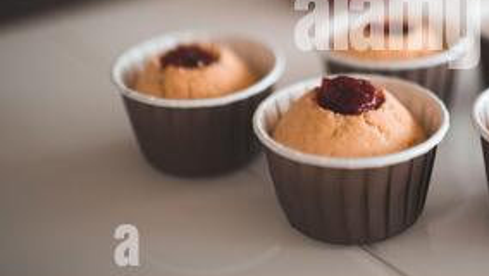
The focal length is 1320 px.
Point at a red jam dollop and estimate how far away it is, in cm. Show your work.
Pixel: (348, 95)
Endpoints: (317, 92), (383, 99)
Span in the image = √((383 - 317)² + (99 - 92)²) = 66 px
Actual span ≈ 2.5 cm
Depth = focal length × actual span / span in the image = 1320 × 2.5 / 66 = 50.0 cm
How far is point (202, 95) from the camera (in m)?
0.530
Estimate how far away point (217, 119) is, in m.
0.524
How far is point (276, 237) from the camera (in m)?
0.498
